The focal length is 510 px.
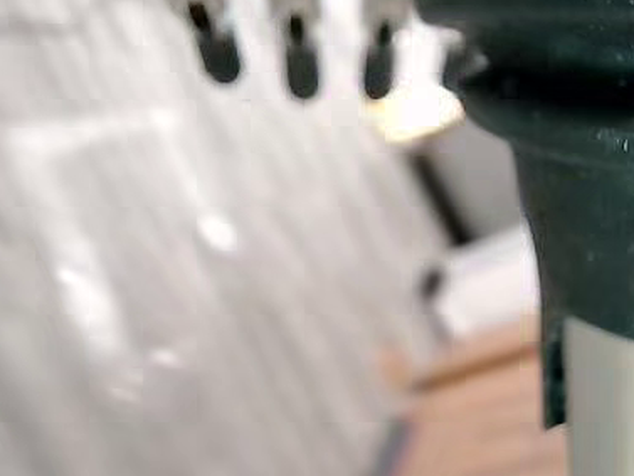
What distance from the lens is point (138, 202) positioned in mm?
858

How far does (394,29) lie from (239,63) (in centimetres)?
5.1

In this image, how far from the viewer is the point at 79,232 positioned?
74.2 cm

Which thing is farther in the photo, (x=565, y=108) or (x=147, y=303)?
(x=147, y=303)

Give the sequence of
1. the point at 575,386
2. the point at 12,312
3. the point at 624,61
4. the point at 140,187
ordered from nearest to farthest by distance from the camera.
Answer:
the point at 624,61
the point at 575,386
the point at 12,312
the point at 140,187

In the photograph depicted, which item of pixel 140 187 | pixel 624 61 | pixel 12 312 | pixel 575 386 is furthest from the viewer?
pixel 140 187

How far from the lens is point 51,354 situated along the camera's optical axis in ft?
2.13

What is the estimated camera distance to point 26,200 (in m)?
0.69

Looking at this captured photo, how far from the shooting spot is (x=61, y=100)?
792mm

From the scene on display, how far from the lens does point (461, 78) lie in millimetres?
65

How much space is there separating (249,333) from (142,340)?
0.24 metres

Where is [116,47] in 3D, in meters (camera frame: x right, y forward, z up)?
(-0.379, 0.944, 0.362)

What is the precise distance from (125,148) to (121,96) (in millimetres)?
114

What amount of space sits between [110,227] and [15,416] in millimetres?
292

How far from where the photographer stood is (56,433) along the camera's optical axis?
62.6cm

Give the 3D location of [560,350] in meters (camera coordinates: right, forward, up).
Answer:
(0.033, 0.071, -0.015)

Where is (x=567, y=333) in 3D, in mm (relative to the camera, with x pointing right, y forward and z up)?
(33, 69, -12)

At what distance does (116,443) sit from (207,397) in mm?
175

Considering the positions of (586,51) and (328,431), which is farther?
(328,431)

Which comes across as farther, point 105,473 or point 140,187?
point 140,187

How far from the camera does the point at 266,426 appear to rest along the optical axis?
93.0 centimetres

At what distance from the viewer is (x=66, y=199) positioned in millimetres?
741

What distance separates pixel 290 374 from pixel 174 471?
33.6 centimetres
